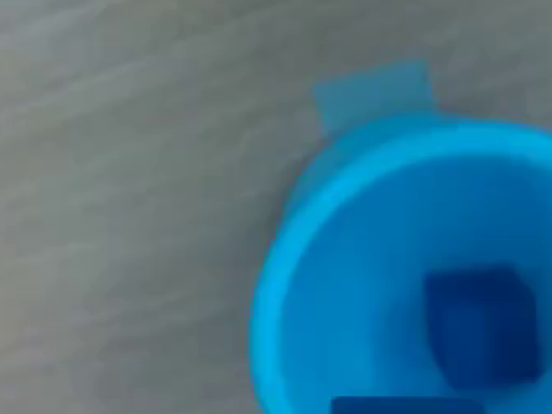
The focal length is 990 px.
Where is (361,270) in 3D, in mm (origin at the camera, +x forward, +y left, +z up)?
(301, -26, -19)

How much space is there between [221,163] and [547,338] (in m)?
0.105

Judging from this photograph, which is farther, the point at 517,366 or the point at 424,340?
the point at 424,340

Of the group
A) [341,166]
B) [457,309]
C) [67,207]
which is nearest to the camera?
[341,166]

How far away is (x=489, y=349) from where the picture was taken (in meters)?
0.279

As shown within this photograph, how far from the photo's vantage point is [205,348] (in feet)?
1.023

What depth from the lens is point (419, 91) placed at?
11.57 inches

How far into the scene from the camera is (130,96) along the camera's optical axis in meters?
0.291

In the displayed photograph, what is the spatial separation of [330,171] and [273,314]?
0.124ft

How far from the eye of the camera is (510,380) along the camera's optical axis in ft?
0.923

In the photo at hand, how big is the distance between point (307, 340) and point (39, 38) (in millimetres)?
117

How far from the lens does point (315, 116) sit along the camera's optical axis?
0.295 m

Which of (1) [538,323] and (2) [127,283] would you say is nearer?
(1) [538,323]

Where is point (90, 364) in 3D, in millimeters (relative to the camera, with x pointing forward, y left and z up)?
(312, 59, -50)

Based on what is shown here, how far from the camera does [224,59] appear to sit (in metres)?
0.289

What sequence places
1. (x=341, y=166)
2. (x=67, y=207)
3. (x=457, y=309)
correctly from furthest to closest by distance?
(x=67, y=207) → (x=457, y=309) → (x=341, y=166)

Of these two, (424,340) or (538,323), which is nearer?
(538,323)

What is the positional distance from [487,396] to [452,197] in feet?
0.189

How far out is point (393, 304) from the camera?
0.998 ft

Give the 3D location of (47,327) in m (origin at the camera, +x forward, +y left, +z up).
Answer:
(0.308, 0.071, -0.038)

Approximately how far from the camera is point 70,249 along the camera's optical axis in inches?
11.90

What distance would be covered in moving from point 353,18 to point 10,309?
0.450 ft

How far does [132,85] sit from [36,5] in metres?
0.036
